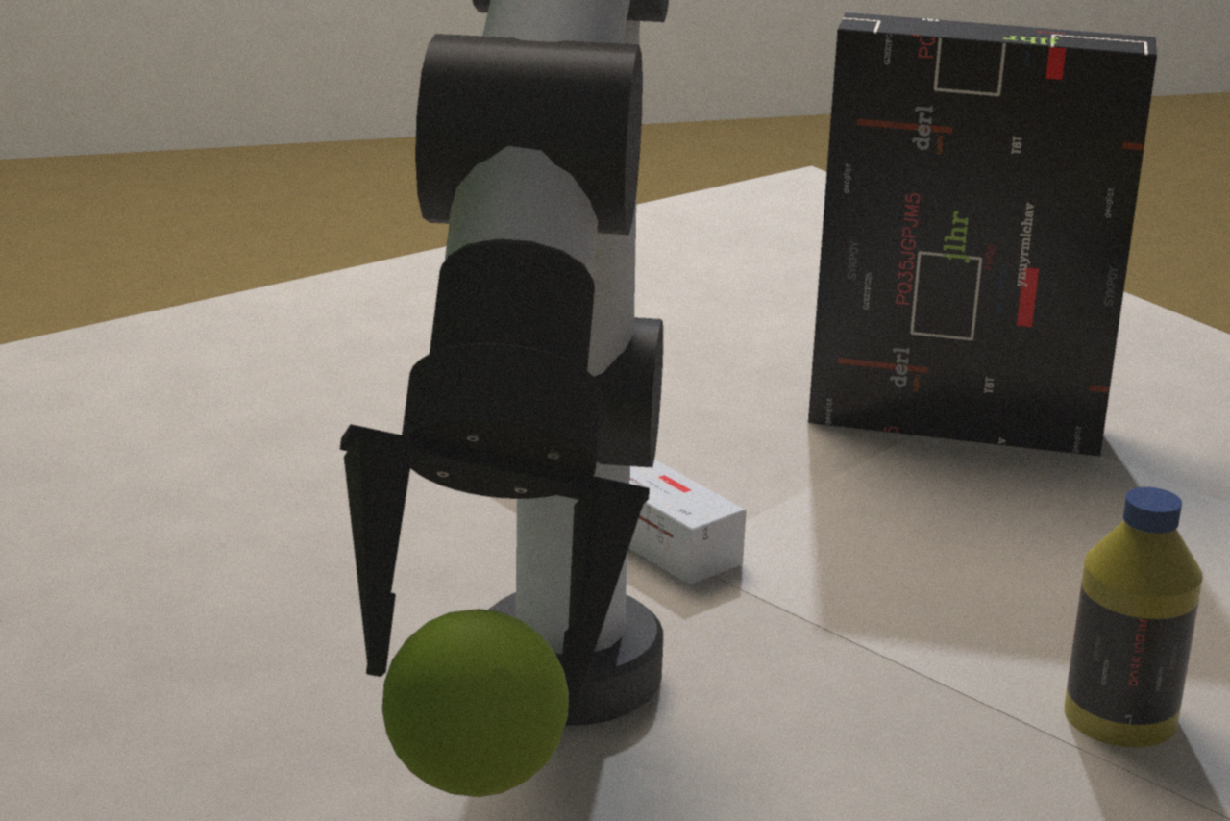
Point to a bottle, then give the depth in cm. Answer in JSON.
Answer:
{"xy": [1134, 626], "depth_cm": 113.6}

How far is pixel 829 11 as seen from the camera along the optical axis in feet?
15.179

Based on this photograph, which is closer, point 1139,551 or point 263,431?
point 1139,551

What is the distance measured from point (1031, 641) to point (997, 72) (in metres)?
0.395

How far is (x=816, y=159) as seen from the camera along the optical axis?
14.519ft

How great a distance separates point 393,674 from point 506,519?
60.7cm

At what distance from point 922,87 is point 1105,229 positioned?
16.1 cm

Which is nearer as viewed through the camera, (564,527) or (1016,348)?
(564,527)

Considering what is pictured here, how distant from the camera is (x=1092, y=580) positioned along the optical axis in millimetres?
1147

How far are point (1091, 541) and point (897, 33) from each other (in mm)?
367

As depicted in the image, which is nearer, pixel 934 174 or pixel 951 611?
pixel 951 611

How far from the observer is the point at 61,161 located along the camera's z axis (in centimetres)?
426.7

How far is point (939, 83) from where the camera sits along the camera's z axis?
4.659 feet

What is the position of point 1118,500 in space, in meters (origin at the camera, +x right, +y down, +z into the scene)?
(0.349, 0.062, 1.445)

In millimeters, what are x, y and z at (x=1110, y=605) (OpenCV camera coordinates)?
(271, 107, 1139)

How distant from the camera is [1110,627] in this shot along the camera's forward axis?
1143 mm

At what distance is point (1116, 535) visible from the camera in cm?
114.6

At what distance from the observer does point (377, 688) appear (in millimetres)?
1201
